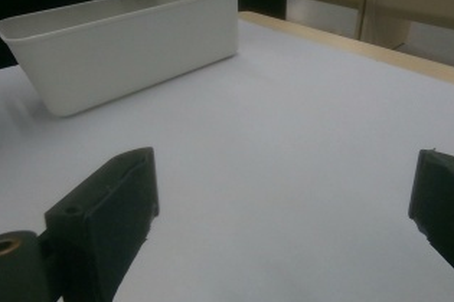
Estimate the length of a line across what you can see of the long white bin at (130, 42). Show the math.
Physical size ≈ 25.9 cm
Opposite edges: (23, 70), (237, 23)
Apparent size = √((237 − 23)² + (70 − 23)²) = 219 px
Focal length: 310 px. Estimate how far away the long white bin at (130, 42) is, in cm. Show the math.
Depth = focal length × physical size ÷ apparent size = 310 × 25.9 ÷ 219 = 36.7 cm
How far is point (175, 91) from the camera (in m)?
0.40
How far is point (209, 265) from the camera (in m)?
0.21
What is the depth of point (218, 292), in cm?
19.1
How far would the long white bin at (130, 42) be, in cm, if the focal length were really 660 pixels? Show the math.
Depth = focal length × physical size ÷ apparent size = 660 × 25.9 ÷ 219 = 78.1 cm
